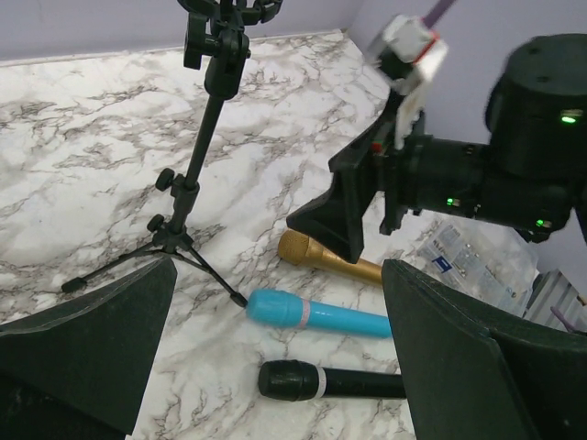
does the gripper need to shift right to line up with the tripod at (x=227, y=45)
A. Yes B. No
B. No
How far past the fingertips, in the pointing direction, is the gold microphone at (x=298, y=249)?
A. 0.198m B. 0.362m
A. 0.198m
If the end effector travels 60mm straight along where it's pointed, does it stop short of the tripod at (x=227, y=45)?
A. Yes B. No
A. Yes
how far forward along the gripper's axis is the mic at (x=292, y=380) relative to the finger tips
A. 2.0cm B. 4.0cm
B. 4.0cm
